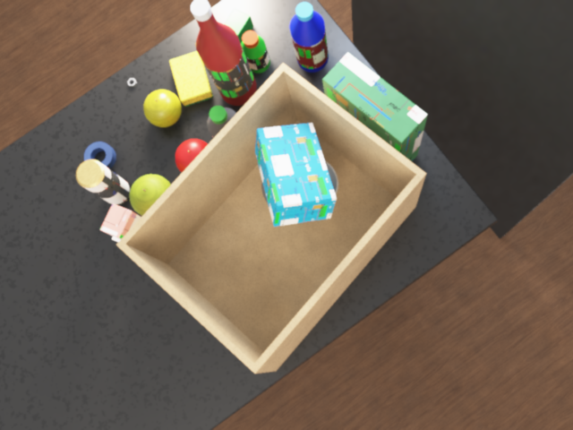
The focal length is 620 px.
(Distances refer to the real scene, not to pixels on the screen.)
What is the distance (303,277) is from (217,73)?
1.327ft

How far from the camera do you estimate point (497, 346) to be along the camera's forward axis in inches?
69.05

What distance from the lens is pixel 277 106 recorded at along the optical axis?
1.10m

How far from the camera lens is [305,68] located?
1250mm

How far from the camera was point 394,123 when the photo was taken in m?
0.99

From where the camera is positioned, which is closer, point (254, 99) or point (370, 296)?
point (254, 99)

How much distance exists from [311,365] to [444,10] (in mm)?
1054

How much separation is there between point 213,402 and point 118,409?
177 millimetres

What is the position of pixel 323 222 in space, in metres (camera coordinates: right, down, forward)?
(0.071, 0.014, 1.183)

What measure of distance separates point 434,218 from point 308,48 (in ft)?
1.30

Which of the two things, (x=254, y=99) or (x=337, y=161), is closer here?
(x=254, y=99)

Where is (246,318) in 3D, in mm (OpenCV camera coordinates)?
(-74, 192, 1161)

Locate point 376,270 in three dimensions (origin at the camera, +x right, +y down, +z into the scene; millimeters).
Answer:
(167, 104, 1153)

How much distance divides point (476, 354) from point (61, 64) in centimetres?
163.3

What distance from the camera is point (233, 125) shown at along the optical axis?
101.6 cm

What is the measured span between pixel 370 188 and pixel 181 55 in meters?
0.49

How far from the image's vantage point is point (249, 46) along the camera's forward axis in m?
1.18

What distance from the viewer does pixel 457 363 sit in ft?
5.77

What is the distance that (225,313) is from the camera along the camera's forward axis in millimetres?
1168

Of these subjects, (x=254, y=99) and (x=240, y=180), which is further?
(x=240, y=180)

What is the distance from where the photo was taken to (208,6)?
97.9cm
